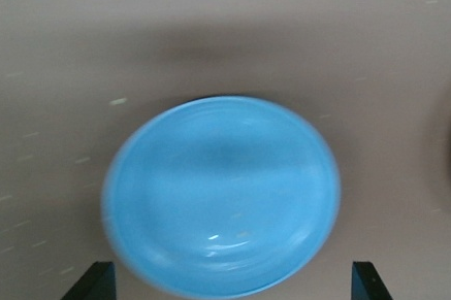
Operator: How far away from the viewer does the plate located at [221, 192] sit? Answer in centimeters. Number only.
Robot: 36.6
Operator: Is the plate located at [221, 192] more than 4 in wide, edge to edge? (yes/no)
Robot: Yes
